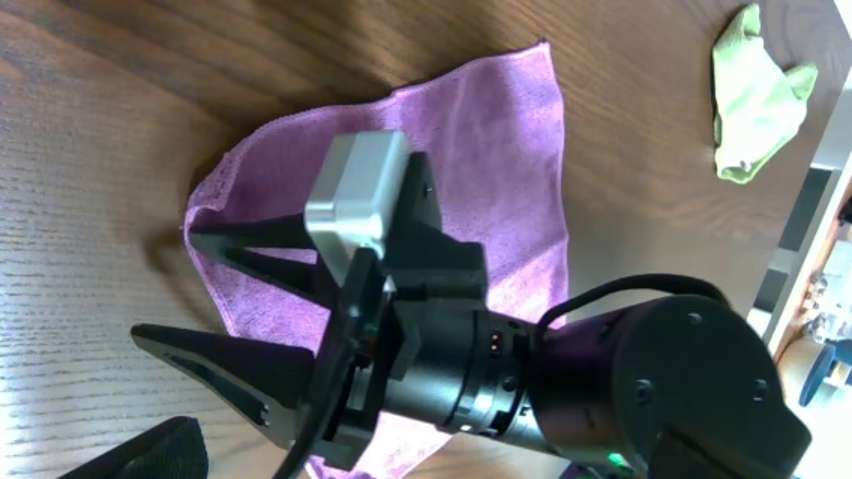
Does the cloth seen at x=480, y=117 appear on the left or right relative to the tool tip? Right.
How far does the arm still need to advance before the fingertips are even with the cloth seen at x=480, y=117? ~277mm.
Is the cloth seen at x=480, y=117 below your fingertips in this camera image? No.
